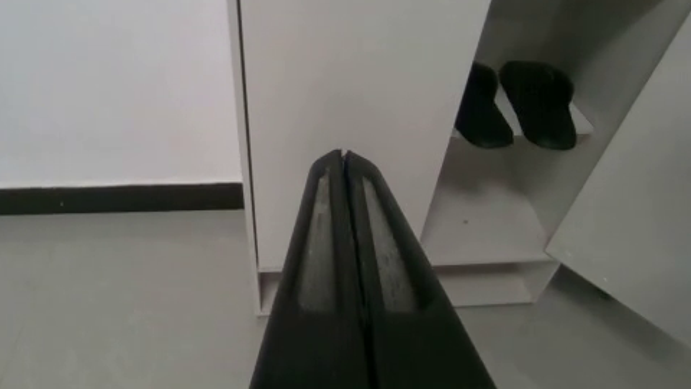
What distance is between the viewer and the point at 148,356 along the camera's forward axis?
27.25 inches

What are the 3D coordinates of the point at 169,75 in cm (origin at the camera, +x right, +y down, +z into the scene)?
(-26.8, -18.0, 69.0)

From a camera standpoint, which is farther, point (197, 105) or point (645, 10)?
point (197, 105)

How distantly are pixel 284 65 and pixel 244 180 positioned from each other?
14.4 cm

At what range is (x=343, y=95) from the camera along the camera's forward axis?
0.463m

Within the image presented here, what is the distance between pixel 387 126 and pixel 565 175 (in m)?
0.347

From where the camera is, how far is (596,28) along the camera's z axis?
0.629 metres

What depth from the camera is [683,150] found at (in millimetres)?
546

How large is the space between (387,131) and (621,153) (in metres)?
0.298

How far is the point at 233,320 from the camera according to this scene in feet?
2.445

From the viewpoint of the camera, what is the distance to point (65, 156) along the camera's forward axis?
0.760 meters

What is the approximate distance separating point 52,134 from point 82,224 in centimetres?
18.4

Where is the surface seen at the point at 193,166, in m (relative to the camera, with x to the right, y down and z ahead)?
(-0.271, -0.050, 0.816)

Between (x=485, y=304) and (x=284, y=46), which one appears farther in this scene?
(x=485, y=304)

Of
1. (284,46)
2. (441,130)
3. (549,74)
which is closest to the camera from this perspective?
(284,46)

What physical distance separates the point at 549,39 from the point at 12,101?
82.8 cm

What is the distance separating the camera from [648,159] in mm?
574

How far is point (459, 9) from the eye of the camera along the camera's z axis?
1.393 feet

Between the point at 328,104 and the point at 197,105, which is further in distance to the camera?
the point at 197,105

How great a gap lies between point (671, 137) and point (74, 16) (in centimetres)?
75.7

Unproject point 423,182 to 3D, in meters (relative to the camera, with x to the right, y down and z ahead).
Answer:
(0.093, -0.015, 0.575)

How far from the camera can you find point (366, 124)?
494mm

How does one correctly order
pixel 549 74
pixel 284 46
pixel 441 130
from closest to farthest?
1. pixel 284 46
2. pixel 441 130
3. pixel 549 74
